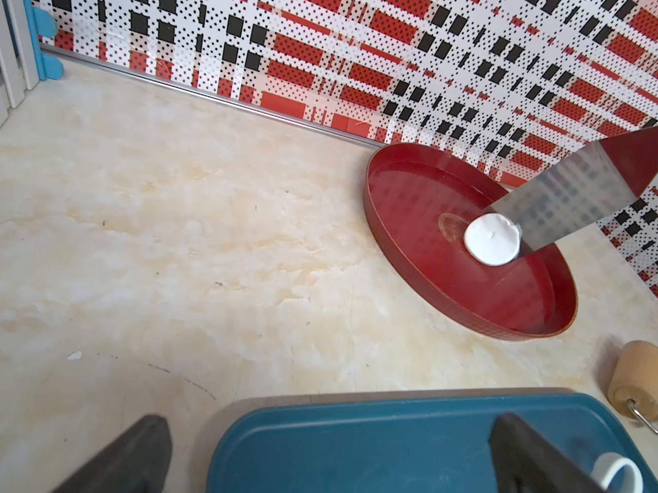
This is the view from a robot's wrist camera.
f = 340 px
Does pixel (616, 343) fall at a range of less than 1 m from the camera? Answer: yes
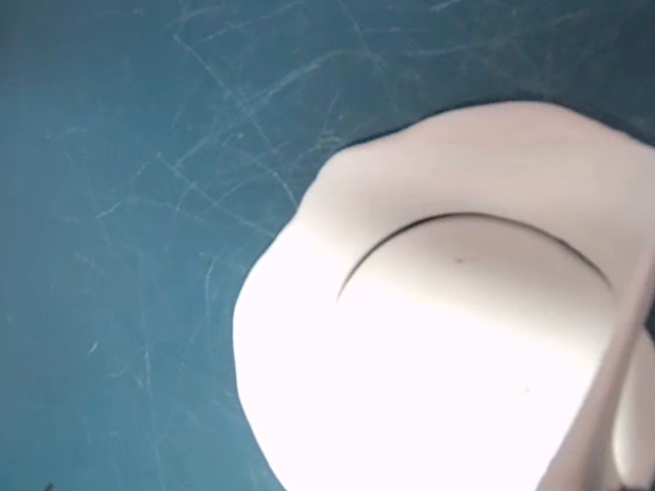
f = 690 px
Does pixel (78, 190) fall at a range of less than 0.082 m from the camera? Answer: no
